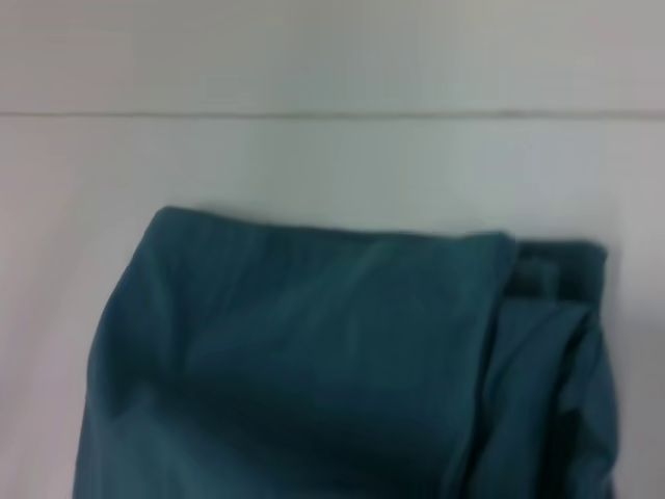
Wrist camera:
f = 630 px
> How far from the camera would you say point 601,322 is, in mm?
297
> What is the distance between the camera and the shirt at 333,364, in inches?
13.2
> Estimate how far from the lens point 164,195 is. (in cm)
44.1
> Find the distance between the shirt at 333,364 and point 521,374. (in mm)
97
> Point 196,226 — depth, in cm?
41.0
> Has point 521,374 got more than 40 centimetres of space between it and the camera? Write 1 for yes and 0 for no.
0
